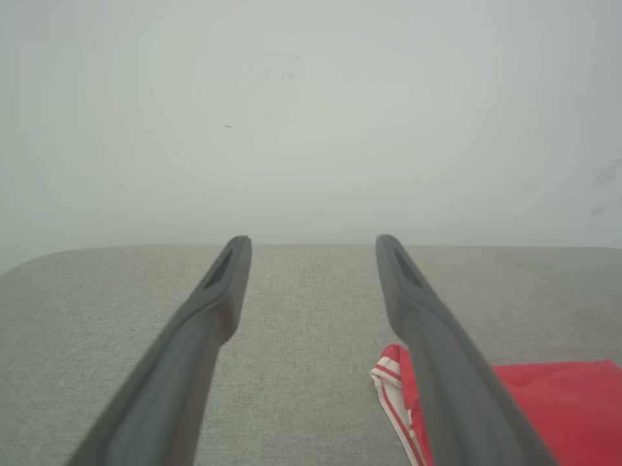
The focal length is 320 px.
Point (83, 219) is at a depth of 62.5 centimetres.
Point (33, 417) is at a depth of 23.3 centimetres.
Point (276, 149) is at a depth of 59.5 centimetres.
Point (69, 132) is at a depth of 55.8 centimetres.
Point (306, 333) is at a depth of 31.6 centimetres.
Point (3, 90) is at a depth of 52.1 centimetres.
